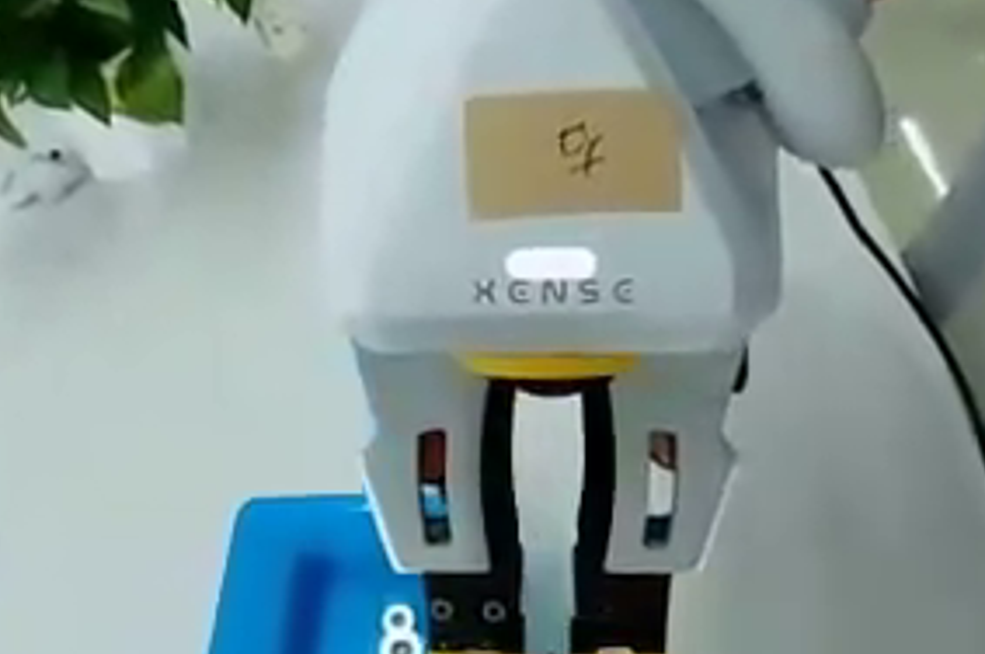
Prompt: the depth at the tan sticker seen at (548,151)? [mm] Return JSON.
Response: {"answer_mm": 86}

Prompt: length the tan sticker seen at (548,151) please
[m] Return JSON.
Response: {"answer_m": 0.025}

